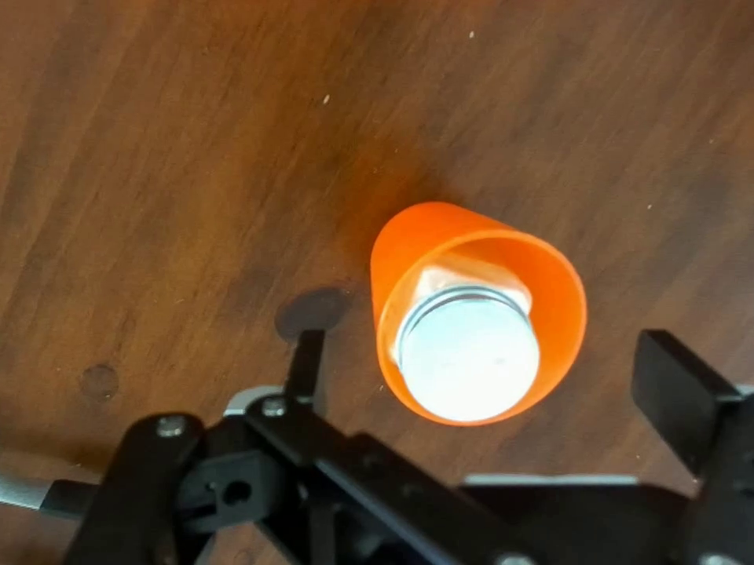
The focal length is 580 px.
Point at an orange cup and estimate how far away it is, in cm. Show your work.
Pixel: (501, 244)
Opposite edges: (431, 419), (503, 224)
Apparent size = √((503 − 431)² + (419 − 224)²) = 208 px
Physical size ≈ 6.9 cm
Depth = focal length × physical size / apparent size = 580 × 6.9 / 208 = 19.2 cm
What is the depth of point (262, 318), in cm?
28.2
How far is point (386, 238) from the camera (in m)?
0.253
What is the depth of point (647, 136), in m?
0.276
